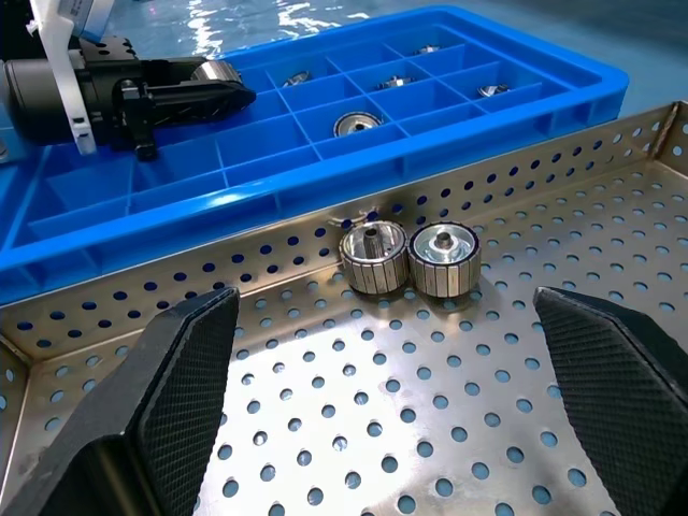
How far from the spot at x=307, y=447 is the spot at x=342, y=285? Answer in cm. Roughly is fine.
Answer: 9 centimeters.
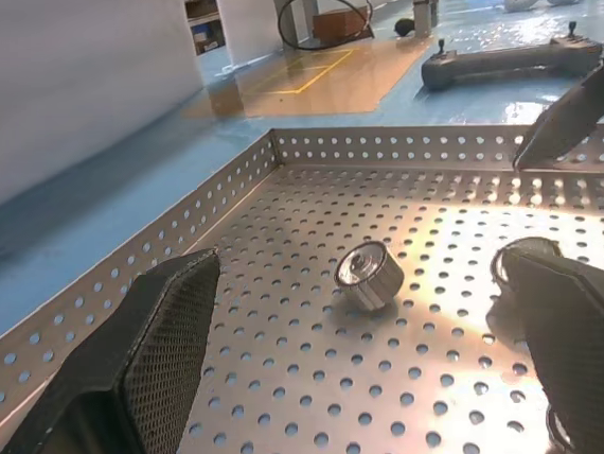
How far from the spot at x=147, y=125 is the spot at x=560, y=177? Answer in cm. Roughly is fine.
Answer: 59 centimeters.
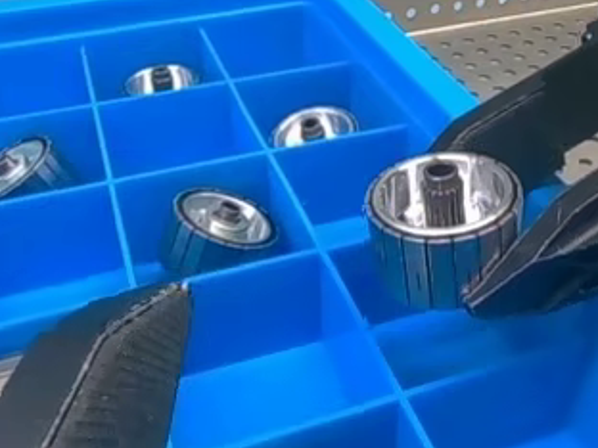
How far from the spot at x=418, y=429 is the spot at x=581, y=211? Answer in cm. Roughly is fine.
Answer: 6 centimeters.
